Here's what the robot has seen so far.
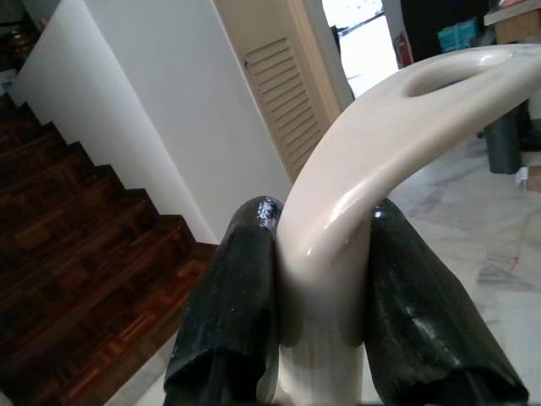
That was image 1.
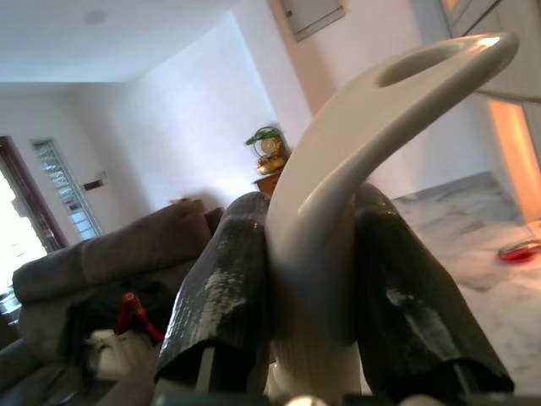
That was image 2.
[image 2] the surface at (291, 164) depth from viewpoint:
7.2 centimeters
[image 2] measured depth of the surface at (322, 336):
7.3 centimeters
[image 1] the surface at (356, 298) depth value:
6.7 centimeters
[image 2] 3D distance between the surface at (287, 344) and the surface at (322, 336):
0.8 centimeters
